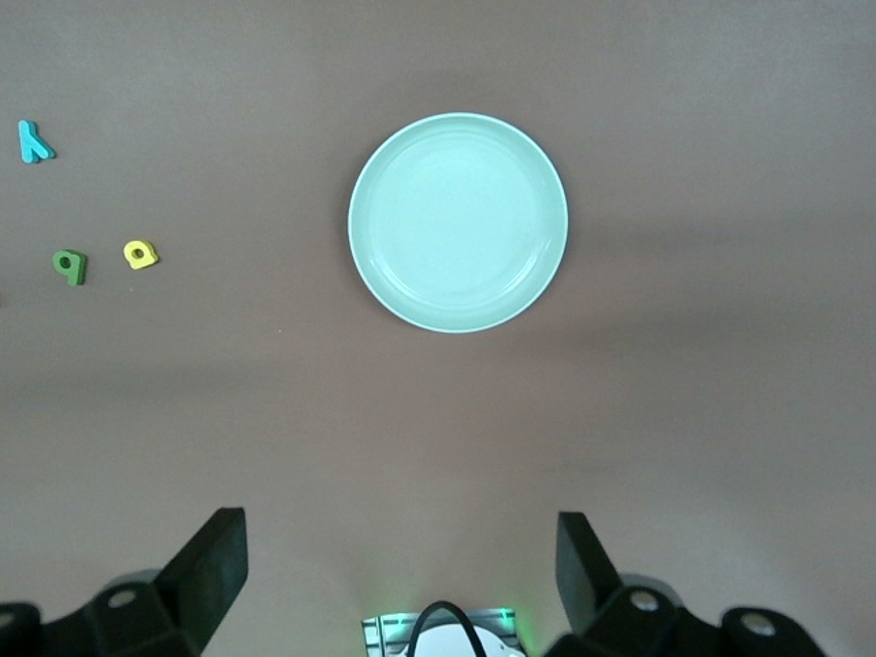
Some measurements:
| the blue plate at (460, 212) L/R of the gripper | Right |
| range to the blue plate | 493 mm |
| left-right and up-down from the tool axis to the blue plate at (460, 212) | Right 32 mm / up 130 mm |
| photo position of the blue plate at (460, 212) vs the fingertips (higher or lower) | Higher |
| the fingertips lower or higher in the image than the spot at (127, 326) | Lower |
